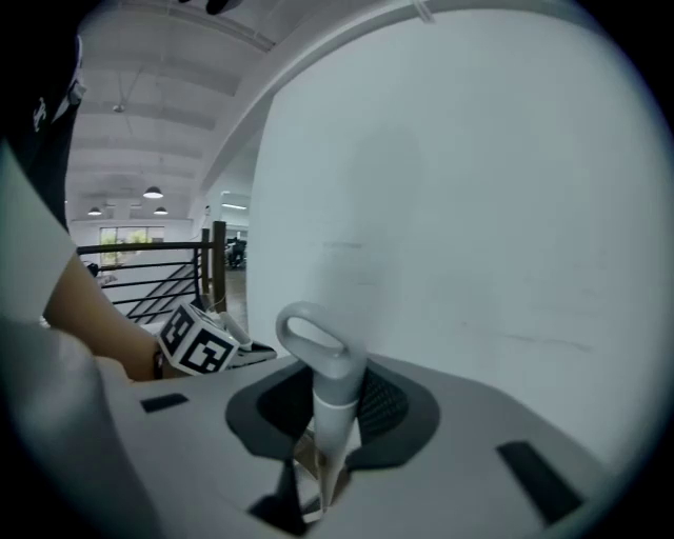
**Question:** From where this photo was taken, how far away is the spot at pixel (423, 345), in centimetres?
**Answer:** 32.8

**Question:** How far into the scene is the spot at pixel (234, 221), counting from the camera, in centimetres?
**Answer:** 375.2

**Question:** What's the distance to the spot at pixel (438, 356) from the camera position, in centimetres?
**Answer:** 30.6

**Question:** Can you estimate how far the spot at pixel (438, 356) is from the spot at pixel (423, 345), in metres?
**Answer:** 0.043

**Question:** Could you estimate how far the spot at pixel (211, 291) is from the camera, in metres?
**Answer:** 2.560

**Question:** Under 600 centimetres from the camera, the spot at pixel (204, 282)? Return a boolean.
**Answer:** True

